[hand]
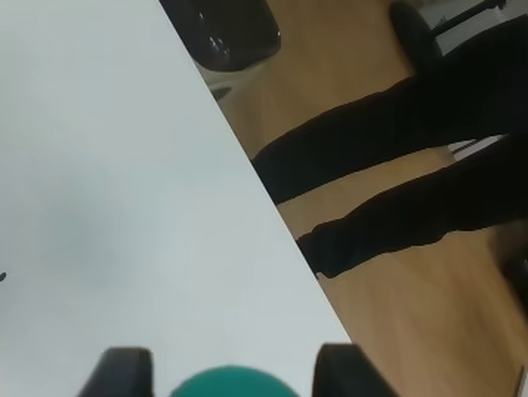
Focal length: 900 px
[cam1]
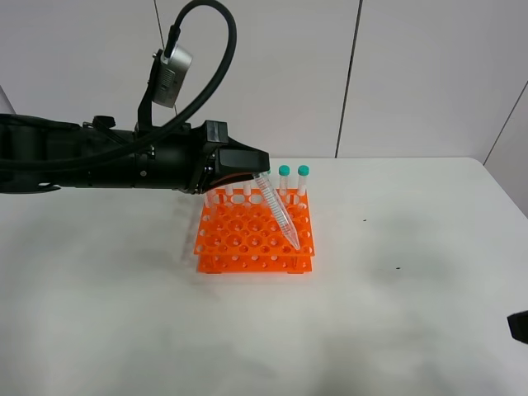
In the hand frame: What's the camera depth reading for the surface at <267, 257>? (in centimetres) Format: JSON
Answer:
{"result_cm": 69}
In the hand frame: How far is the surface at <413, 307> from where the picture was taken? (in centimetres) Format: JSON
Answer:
{"result_cm": 252}
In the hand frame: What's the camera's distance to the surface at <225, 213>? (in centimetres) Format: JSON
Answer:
{"result_cm": 67}
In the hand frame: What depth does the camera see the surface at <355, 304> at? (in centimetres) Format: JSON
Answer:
{"result_cm": 225}
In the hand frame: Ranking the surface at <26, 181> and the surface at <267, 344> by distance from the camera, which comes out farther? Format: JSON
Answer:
{"result": "surface at <267, 344>"}
